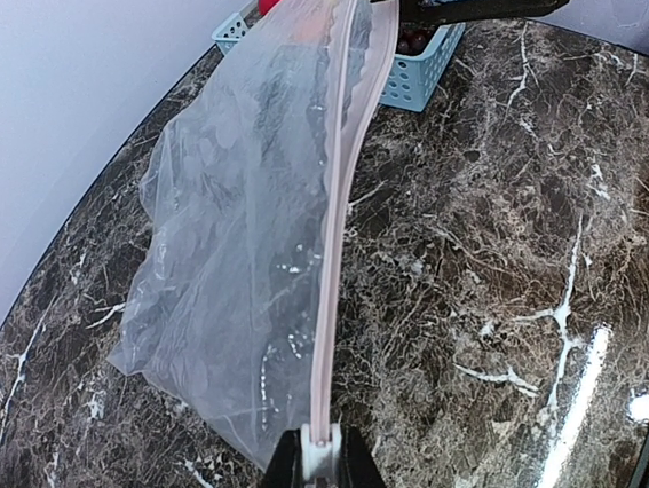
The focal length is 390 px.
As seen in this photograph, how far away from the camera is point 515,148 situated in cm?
36.1

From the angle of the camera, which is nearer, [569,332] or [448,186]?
[569,332]

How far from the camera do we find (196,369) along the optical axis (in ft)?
1.036

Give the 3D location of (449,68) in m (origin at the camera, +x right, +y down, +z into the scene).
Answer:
(0.155, -0.216, 0.436)

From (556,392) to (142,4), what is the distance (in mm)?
700

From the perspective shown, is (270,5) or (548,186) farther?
(270,5)

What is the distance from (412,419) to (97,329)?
338 millimetres

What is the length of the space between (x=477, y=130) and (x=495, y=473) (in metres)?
0.325

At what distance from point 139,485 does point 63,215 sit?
40.4cm

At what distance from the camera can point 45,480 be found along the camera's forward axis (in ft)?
1.000

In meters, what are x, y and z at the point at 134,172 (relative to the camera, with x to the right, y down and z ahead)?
(-0.257, -0.096, 0.484)

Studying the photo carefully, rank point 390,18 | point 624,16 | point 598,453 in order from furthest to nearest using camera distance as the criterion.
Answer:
point 624,16
point 598,453
point 390,18

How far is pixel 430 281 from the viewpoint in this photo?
323mm

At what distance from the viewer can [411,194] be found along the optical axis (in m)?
0.366

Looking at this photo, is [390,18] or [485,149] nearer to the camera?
[390,18]

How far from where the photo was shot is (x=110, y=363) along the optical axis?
356 mm

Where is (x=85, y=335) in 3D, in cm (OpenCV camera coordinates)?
(-27.0, 10.5, 38.0)

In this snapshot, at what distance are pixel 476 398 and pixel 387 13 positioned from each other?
263 mm

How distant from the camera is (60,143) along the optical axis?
45.8 cm

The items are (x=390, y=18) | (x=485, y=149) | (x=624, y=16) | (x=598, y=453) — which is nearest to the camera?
(x=390, y=18)

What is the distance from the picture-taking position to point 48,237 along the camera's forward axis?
1.593ft

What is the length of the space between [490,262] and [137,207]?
0.401m

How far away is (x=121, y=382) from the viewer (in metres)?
0.344
